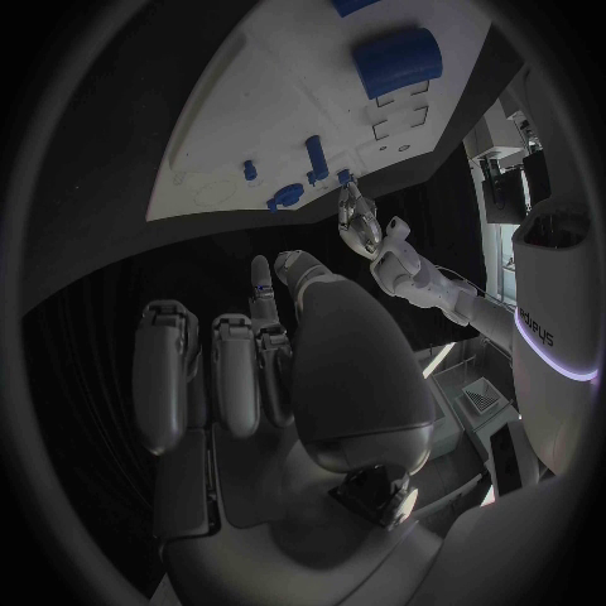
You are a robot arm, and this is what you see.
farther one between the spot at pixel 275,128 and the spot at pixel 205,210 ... spot at pixel 205,210
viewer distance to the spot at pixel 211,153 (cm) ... 11.2
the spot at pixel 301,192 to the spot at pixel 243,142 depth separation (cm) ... 18.8
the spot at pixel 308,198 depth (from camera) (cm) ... 40.1
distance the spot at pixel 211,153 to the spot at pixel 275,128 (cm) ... 5.8
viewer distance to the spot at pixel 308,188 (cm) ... 33.2
